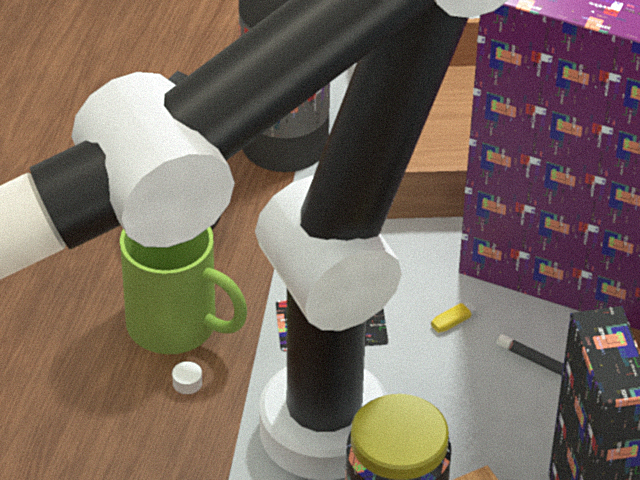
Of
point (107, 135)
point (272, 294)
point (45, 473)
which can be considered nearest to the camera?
point (107, 135)

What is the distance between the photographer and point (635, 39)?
5.283ft

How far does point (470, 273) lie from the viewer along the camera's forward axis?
1843 mm

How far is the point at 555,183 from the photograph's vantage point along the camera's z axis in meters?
1.736

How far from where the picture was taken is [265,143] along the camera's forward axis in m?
1.910

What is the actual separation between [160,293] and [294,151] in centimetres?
23.4

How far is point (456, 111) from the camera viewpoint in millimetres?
1980

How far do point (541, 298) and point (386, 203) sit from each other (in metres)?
0.327

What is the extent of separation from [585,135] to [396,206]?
240 mm

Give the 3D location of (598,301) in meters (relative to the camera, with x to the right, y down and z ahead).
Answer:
(0.221, 0.049, 1.805)

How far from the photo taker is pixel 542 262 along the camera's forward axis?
5.907 ft

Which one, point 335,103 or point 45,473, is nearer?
point 45,473

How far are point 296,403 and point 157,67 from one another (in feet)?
1.499

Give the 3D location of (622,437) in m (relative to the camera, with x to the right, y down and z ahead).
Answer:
(0.206, 0.135, 1.549)

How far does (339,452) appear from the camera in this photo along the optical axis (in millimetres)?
1677

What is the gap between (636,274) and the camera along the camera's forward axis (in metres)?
1.767

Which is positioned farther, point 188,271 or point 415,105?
point 188,271
